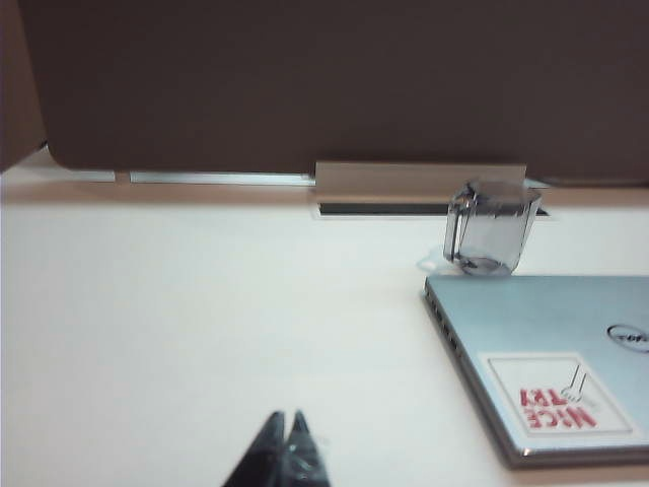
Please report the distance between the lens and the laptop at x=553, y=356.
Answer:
Somewhere near 0.393 metres.
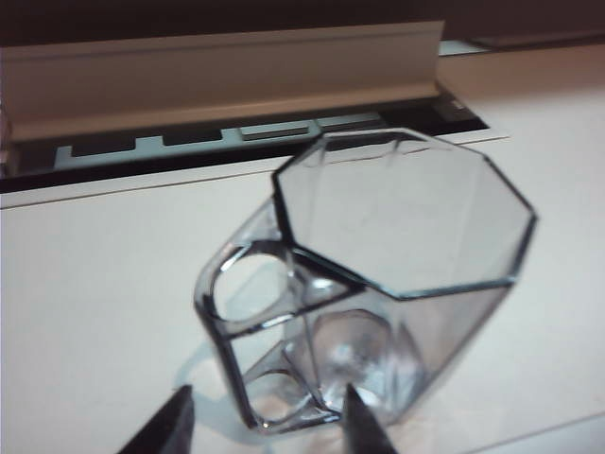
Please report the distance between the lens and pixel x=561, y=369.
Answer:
Somewhere near 0.210 metres.
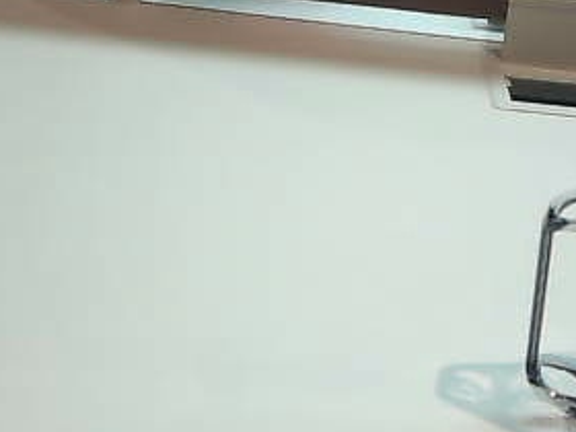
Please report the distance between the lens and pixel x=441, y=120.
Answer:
Somewhere near 0.629 metres.
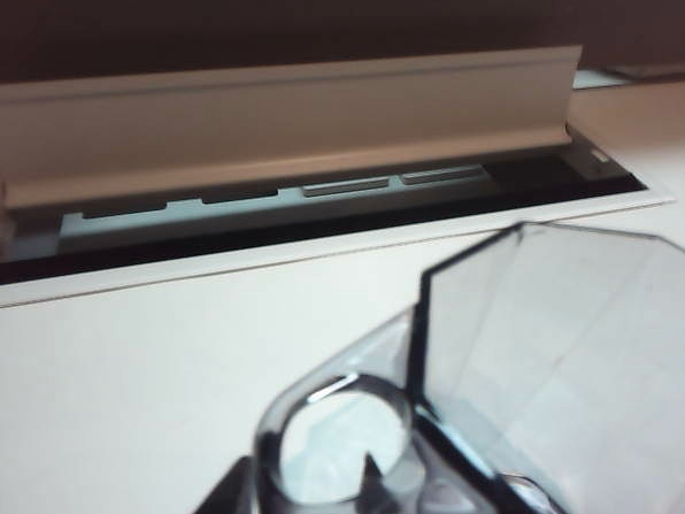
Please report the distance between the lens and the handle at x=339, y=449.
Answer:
Somewhere near 0.187 metres.
